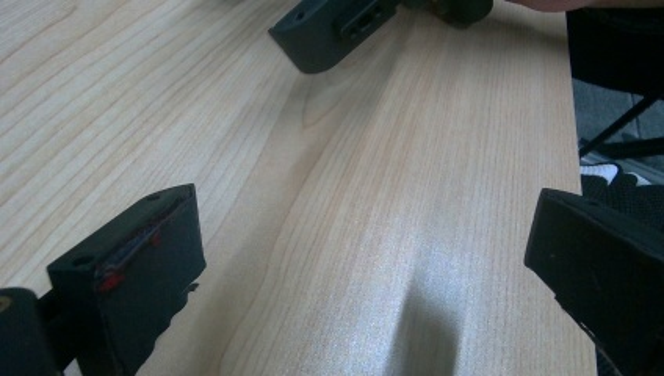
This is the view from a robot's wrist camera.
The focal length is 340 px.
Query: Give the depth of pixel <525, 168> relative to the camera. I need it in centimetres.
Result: 15.7
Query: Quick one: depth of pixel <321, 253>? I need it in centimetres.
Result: 12.0
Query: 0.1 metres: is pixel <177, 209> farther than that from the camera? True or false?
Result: False
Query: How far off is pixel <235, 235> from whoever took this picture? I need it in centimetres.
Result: 11.8
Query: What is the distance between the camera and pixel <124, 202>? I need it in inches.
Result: 4.7
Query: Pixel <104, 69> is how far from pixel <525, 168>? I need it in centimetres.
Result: 19.6
